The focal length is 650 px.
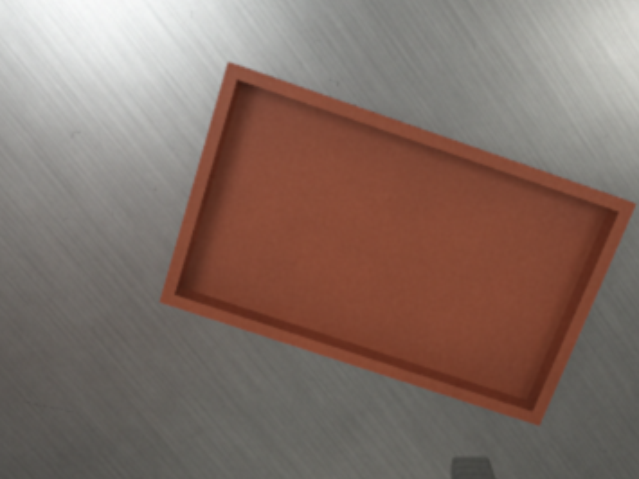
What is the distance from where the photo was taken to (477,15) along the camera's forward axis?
0.263 metres

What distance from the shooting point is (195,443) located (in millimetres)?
312

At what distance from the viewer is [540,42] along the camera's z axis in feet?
0.862

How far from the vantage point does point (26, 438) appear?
0.317 meters

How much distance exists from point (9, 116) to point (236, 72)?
0.338 ft

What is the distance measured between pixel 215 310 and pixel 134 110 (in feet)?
0.300

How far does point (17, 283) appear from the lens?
11.87 inches

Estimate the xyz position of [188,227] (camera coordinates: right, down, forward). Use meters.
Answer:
(-0.054, -0.005, 0.275)

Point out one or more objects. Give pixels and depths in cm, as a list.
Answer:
- tray (389,245): 28.2 cm

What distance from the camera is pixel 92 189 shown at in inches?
11.41

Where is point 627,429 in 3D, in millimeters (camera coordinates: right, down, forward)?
(143, 88, 294)

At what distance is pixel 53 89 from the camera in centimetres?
28.2

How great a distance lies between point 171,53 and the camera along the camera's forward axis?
27.5 cm
